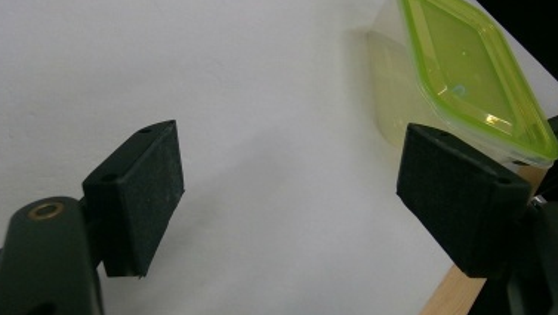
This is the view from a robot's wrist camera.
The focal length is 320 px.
1. The point at (369, 274) — depth in cm?
I'd estimate 16.0 centimeters.
2. How much depth separates the point at (512, 246) from the point at (230, 216) in cm?
Estimated 6.7 centimeters.
3. Compare the depth of the point at (163, 132) and the point at (498, 197); which is closer to the camera?
Should be the point at (498, 197).
4. Is it the point at (61, 64) or the point at (453, 244) that's farther from the camera?
That would be the point at (61, 64).
5. Could you tell me how far apart the point at (498, 197) and the point at (230, 216) really are in cm?
They're about 10.0 centimeters apart.
6. If you measured straight from the point at (453, 244) to the point at (163, 132) with a ruler, what would you get in cm?
Best guess: 8.6 centimeters.
7. How far do you reckon the point at (61, 64) is from the point at (369, 274) in cm?
Close to 17.5 centimeters.
